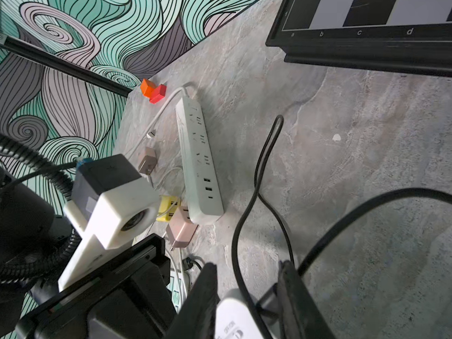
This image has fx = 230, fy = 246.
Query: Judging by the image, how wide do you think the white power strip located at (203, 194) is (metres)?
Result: My estimate is 0.046 metres.
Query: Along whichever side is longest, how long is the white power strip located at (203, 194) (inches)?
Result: Best guess, 8.6 inches.
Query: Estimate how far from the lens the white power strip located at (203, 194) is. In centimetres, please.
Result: The depth is 32.0 centimetres.
